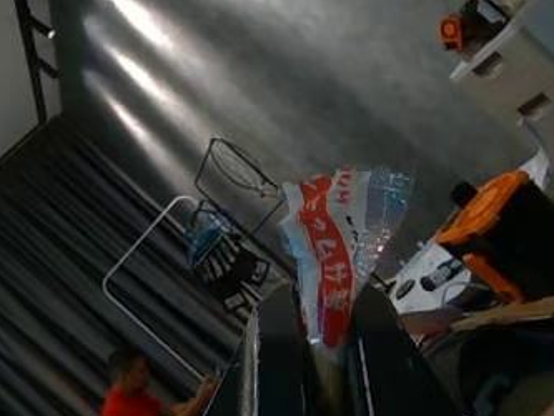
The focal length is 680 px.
By my estimate, point column 528, row 297 is 51.0 cm from the camera.
Comparing how far point column 405, row 287 and point column 295, row 195 are from the camera, the nearer is point column 295, row 195.
From the viewpoint of this photo, point column 361, row 338 is 8.0 cm away.
The estimated depth of point column 494, row 336 from the camera is 49.8 cm.
The depth of point column 523, row 353 is 48.3 cm.
distance from point column 523, row 353 to point column 361, row 338 is roughly 44.4 cm
